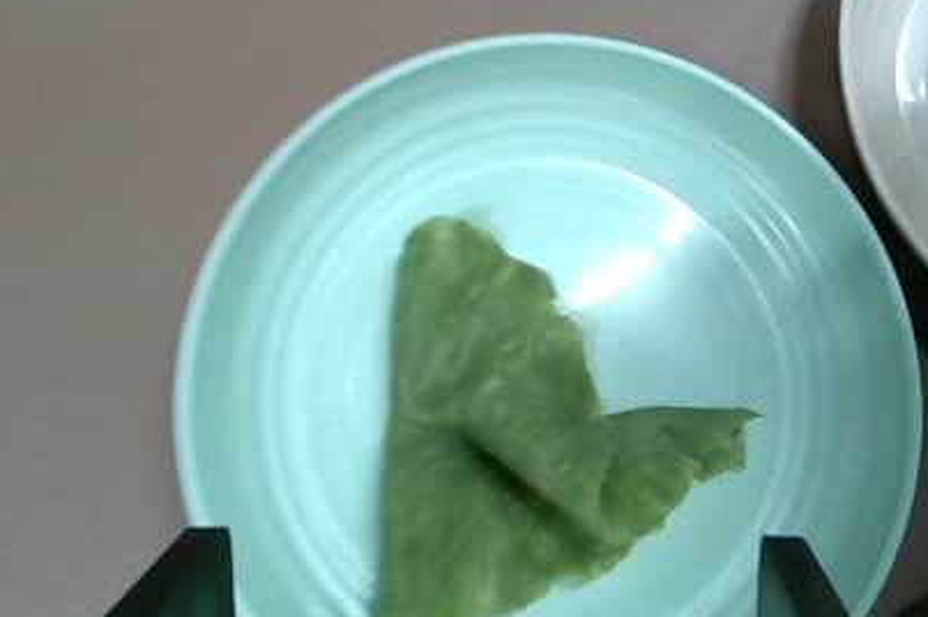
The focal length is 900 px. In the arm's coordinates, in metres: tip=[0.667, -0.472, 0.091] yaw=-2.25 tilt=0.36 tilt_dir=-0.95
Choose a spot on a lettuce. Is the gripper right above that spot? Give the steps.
Lettuce: at (500, 450)
Where the gripper would land: (488, 550)
Error right in the picture ≈ 0.003 m
Error up in the picture ≈ 0.025 m
Picture right, in the arm's axes = (cos(yaw), sin(yaw)) = (cos(-2.25), sin(-2.25)) = (-0.628, -0.778)
Picture up, in the arm's axes = (-sin(yaw), cos(yaw)) = (0.778, -0.628)
Move = error right × picture right + error up × picture up = 0.003 × (-0.628, -0.778) + 0.025 × (0.778, -0.628) = (0.018, -0.018) m
Goal = tip + move = (0.667, -0.472) + (0.018, -0.018) = (0.685, -0.490) m
Distance to move = √(0.018² + (-0.018)²) = 0.025 m
Lined up (within 0.02 m)? 0.025 ≥ 0.02, so no
